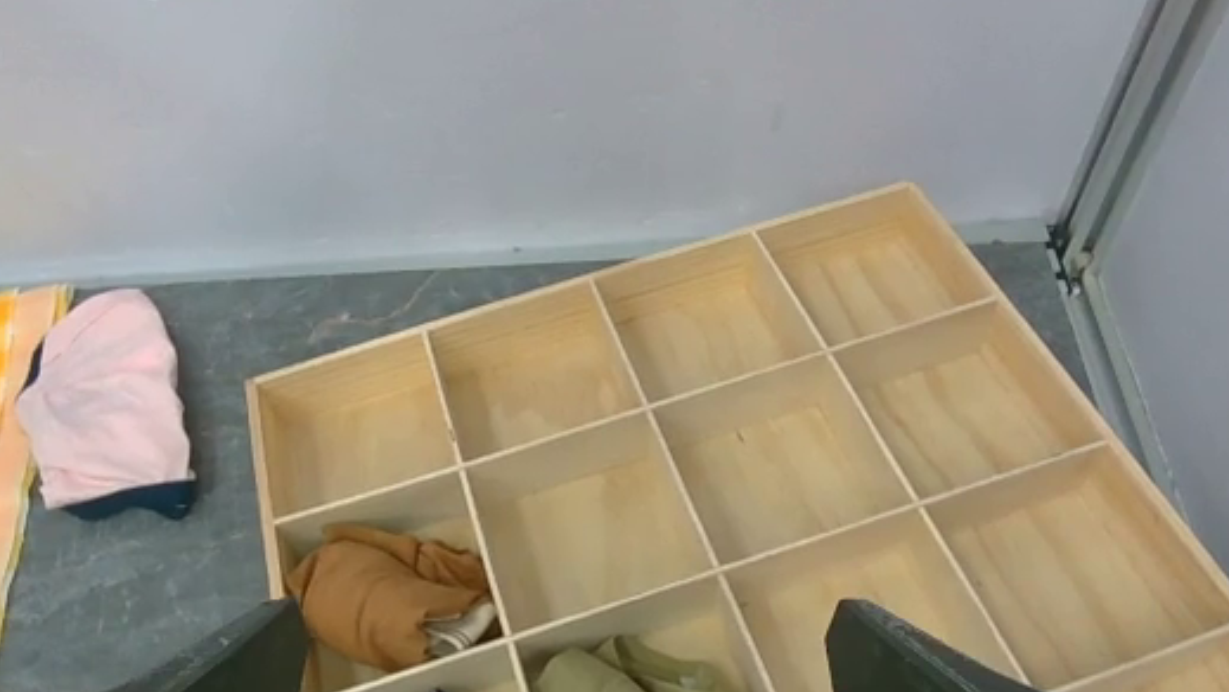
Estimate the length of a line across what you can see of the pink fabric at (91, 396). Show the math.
Physical size ≈ 10.5 cm
Edges: (20, 413), (175, 378)
Size in pixels = √((175 - 20)² + (413 - 378)²) = 159 px
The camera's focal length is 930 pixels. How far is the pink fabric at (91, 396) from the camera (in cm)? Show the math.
Depth = focal length · physical size / size in pixels = 930 · 10.5 / 159 = 61.4 cm
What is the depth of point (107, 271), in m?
0.712
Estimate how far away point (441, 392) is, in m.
0.546
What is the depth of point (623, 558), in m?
0.524
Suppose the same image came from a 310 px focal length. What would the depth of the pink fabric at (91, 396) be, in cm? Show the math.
Depth = focal length · physical size / size in pixels = 310 · 10.5 / 159 = 20.5 cm
